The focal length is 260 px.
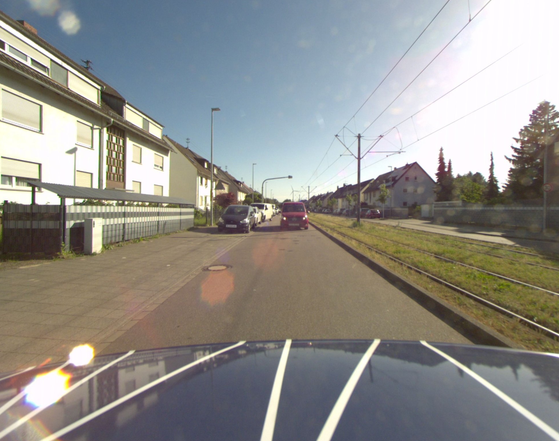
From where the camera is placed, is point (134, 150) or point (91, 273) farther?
point (134, 150)

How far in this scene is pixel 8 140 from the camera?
11152mm

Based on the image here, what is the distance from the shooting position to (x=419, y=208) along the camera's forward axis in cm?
4807

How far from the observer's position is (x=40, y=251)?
6807 millimetres

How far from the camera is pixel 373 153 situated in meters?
19.6

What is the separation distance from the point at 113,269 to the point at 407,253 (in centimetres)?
900

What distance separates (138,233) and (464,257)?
1154cm

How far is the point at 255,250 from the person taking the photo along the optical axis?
10189 mm

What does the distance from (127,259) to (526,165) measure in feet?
189

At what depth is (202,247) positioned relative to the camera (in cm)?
1062

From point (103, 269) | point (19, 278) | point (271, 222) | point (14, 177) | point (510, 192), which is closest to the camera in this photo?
point (19, 278)

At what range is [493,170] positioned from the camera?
1878 inches

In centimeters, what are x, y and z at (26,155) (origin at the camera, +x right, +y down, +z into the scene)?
(-1118, -290, 1196)

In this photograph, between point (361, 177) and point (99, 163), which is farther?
point (361, 177)

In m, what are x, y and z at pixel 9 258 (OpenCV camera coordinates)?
(-6.63, 0.93, 6.77)

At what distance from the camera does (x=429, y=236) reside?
14846 millimetres

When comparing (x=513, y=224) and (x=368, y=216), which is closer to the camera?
(x=513, y=224)

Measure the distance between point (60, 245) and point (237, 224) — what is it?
8.66 metres

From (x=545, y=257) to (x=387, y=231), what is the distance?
31.6 feet

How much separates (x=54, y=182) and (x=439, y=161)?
55.3 m

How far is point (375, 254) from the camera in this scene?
369 inches

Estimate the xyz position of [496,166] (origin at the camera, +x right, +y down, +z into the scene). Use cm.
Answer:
(4117, -1028, 4752)

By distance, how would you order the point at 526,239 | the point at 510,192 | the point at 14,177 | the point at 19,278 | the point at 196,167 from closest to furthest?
the point at 19,278 < the point at 14,177 < the point at 526,239 < the point at 196,167 < the point at 510,192
